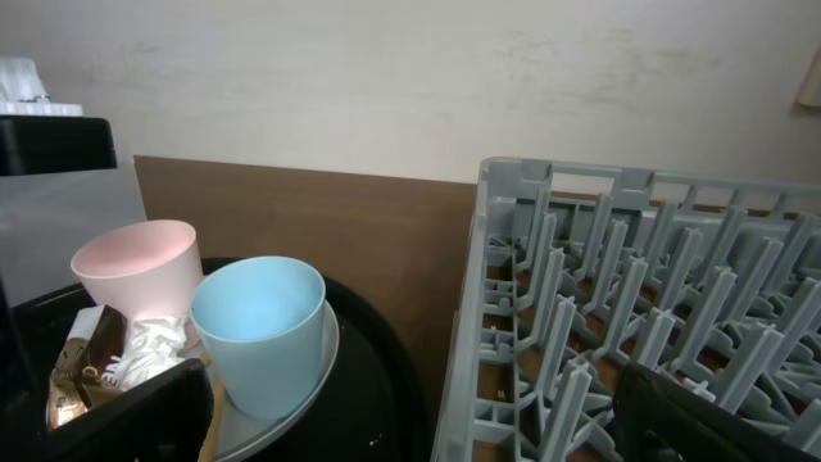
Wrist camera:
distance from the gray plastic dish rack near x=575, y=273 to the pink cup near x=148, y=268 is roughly 35.8 cm
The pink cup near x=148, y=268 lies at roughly 26.2 cm from the camera.
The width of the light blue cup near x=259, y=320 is 6.4 cm.
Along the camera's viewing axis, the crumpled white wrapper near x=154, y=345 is 28.4 cm out.
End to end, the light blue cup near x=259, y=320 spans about 9.5 cm.
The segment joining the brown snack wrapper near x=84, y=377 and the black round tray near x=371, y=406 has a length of 16.8 cm.
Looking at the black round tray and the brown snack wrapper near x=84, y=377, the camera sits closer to the brown snack wrapper.
